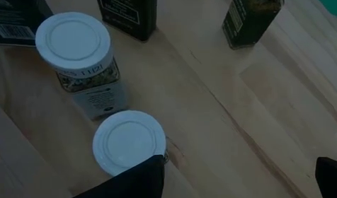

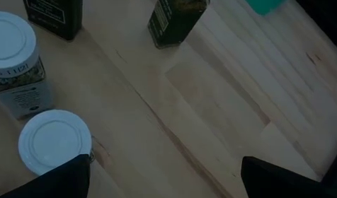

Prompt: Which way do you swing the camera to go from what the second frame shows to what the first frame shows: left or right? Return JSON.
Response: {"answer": "left"}

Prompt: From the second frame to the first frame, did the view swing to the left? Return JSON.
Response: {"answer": "yes"}

